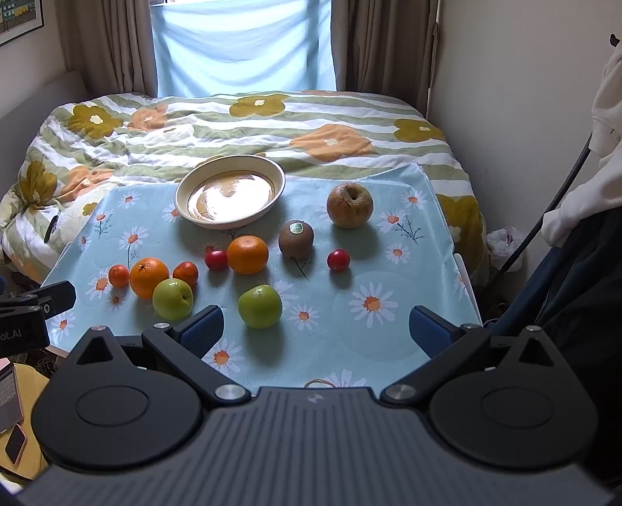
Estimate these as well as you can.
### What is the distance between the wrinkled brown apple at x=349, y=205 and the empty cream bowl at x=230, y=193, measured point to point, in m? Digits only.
0.225

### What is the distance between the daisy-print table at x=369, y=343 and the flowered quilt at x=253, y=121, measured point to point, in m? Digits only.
1.046

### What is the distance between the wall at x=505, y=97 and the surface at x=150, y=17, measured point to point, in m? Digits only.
1.856

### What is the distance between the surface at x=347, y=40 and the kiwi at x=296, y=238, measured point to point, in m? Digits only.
1.384

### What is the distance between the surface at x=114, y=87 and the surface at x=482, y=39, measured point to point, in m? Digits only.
1.948

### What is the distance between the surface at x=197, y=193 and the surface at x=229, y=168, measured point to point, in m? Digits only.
0.088

